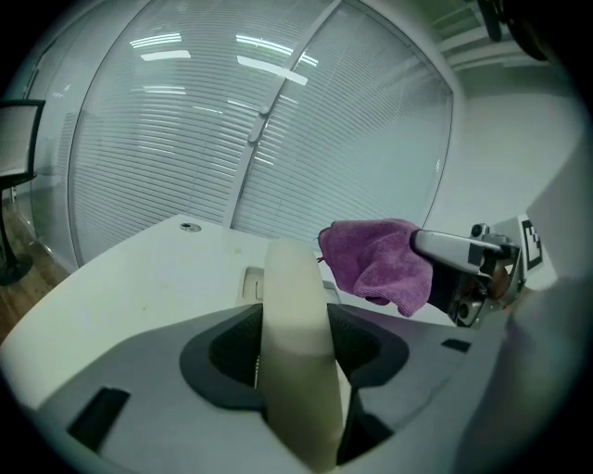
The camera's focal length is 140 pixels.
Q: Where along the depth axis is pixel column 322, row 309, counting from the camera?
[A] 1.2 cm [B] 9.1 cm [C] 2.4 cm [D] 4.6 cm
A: B
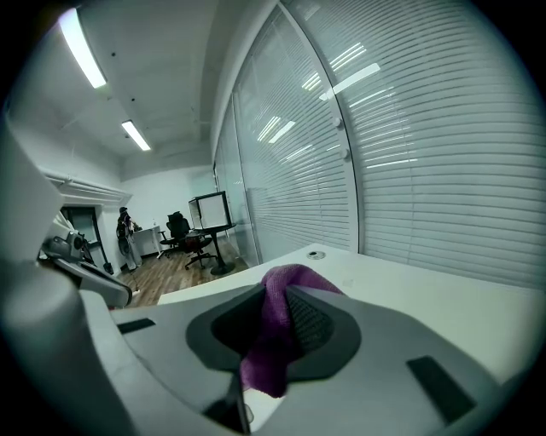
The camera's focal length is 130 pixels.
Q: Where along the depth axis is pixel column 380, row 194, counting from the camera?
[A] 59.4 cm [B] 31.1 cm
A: B
